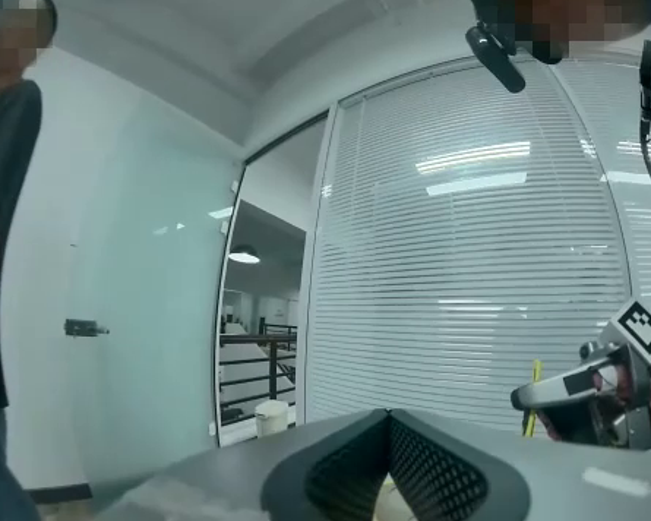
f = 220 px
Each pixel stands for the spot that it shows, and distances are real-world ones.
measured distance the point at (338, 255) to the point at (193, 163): 132 centimetres.
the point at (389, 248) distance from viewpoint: 78 centimetres.
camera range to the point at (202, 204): 151 centimetres.
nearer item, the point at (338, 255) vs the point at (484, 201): The point at (484, 201).
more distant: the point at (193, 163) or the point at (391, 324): The point at (193, 163).
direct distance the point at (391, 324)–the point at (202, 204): 148 centimetres.
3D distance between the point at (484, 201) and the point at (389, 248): 37 centimetres.
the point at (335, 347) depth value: 80 centimetres.
